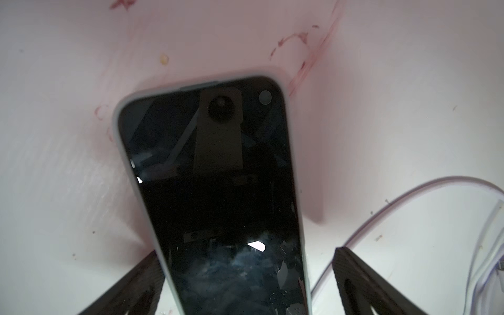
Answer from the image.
- How far to the left or right of where the gripper is pointing is the grey-cased phone at 213,177? No need to be exact. Tell me briefly.
- It's 0.02 meters left.
- How far should I advance the hand so its fingertips are level with the grey-cased phone at 213,177? No need to be exact. Tell me briefly.
- 0.01 meters along the approach axis.
